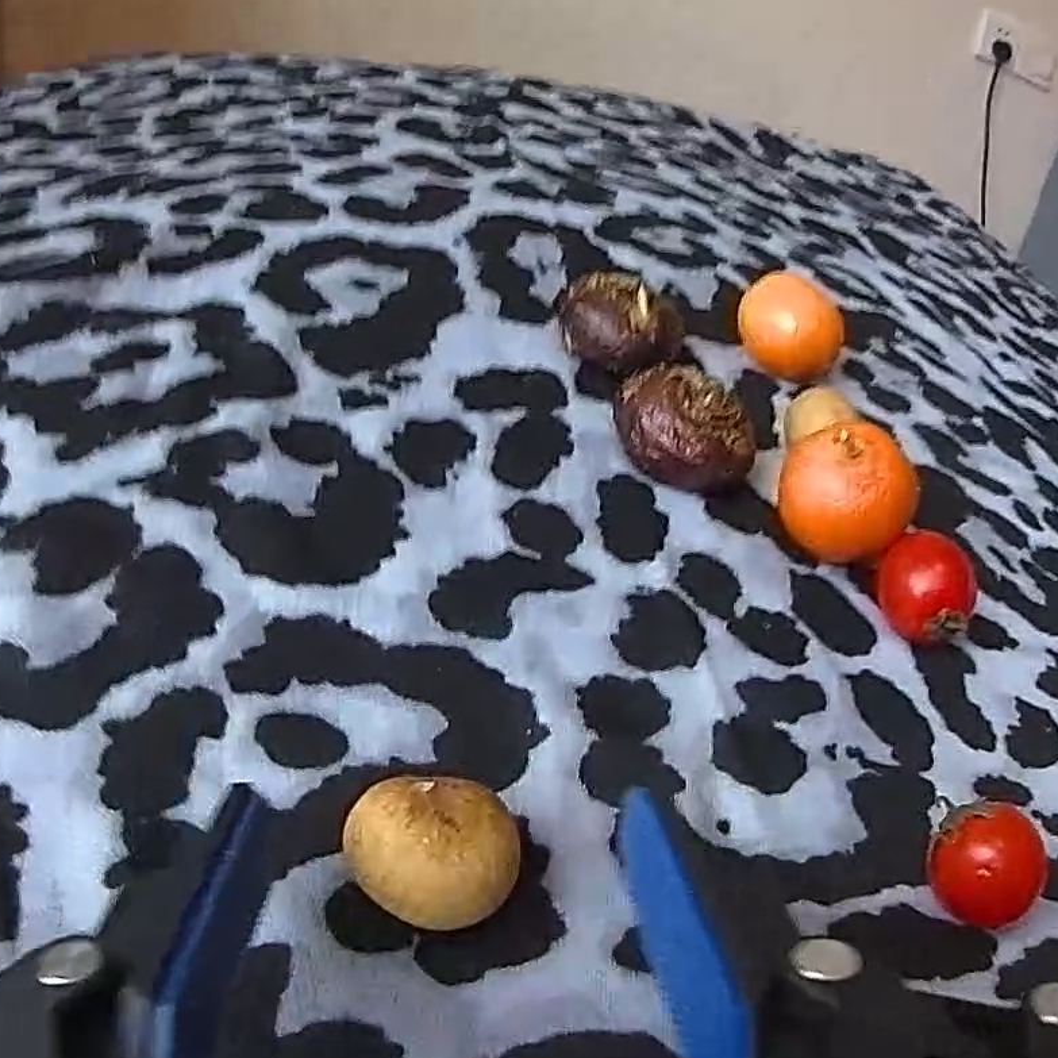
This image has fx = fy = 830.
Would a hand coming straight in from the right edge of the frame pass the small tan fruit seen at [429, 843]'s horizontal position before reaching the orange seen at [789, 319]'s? no
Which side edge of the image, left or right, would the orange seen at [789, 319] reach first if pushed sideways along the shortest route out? right
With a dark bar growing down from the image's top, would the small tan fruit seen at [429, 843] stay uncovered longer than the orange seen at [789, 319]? yes
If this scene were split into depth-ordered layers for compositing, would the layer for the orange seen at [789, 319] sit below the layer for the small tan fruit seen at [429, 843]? yes
